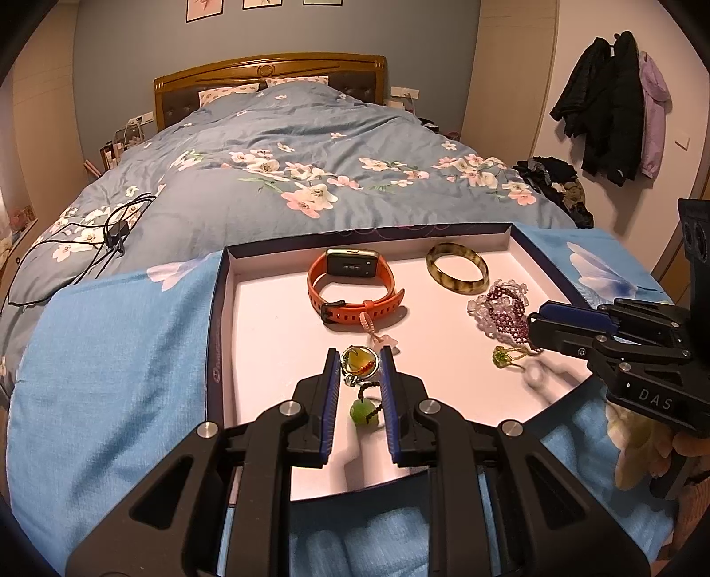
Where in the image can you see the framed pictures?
(262,4)

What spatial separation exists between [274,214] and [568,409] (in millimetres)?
444

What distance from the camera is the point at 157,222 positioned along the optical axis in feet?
1.122

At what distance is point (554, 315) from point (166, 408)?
0.855 ft

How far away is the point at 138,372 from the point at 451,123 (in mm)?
2777

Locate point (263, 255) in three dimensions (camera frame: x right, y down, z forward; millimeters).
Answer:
(-77, -25, 215)

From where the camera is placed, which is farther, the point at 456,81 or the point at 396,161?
the point at 456,81

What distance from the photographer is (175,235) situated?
0.333 meters

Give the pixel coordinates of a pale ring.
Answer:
[501,358]

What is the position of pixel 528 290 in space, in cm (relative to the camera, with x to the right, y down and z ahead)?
(17.1, 0.5, 23.7)

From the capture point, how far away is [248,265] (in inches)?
8.43

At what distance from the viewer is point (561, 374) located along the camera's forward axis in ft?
0.546

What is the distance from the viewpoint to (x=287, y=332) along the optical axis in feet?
0.602

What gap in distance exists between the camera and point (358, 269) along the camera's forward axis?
220mm

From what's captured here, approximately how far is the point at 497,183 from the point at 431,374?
72.8 centimetres

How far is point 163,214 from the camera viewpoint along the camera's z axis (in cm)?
35.5

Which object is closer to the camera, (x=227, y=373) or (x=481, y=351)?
(x=227, y=373)

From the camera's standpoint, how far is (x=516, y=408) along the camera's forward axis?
0.148m
